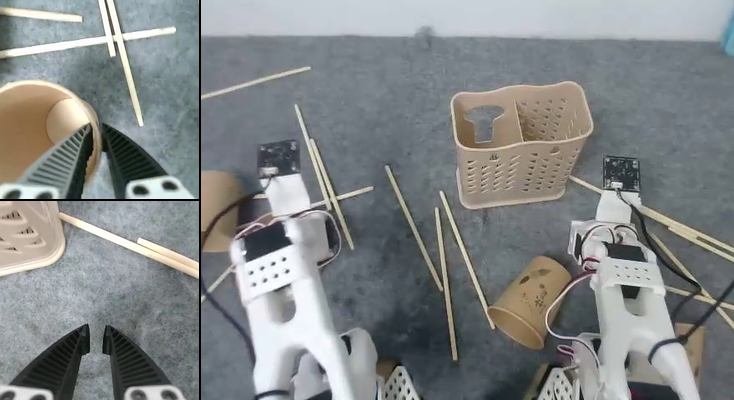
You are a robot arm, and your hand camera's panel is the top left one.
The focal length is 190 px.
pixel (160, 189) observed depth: 7 cm.
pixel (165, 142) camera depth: 18 cm.
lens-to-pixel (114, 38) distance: 17 cm.
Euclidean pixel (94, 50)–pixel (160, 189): 14 cm.
